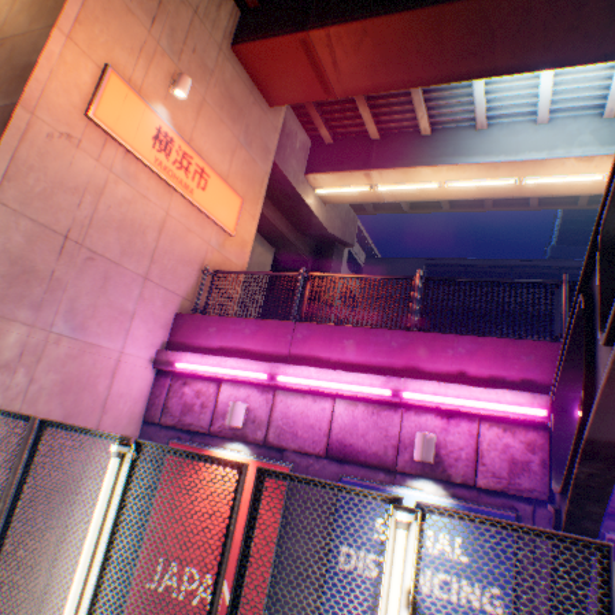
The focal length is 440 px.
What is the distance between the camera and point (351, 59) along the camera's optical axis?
1046 centimetres

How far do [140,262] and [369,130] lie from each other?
940cm

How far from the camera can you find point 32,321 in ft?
23.2

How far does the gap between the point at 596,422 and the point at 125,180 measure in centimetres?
836

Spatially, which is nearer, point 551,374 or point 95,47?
point 551,374

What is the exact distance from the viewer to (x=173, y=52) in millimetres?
9258

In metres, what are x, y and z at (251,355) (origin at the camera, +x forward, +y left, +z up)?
(8.73, 1.07, -0.93)

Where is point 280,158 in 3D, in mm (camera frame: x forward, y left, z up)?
(14155, 853, 4862)

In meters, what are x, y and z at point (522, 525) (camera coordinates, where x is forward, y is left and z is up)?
(2.71, -1.36, -1.36)

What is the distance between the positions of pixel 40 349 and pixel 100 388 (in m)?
1.39

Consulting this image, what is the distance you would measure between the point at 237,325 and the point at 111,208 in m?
3.17

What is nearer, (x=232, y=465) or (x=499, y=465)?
(x=232, y=465)

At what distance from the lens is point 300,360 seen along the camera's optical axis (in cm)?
827

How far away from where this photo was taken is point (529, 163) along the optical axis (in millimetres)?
12685

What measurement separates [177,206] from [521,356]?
747cm

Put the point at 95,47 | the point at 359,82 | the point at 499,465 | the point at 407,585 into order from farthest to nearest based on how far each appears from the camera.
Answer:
the point at 359,82 → the point at 95,47 → the point at 499,465 → the point at 407,585

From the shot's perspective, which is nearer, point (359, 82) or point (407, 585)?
point (407, 585)

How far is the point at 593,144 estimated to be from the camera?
1189 centimetres

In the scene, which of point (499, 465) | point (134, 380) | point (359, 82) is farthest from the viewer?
point (359, 82)

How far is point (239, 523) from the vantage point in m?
7.60

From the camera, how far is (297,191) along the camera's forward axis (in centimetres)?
1539

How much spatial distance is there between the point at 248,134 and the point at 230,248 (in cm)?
320

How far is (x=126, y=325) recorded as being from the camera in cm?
868
